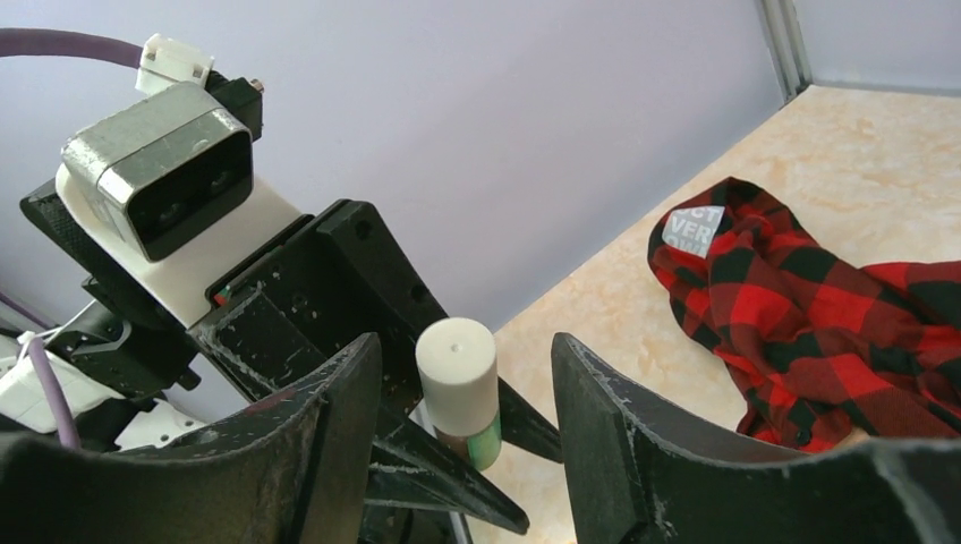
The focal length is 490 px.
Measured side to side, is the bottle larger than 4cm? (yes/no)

no

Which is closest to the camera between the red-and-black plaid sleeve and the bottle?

the bottle

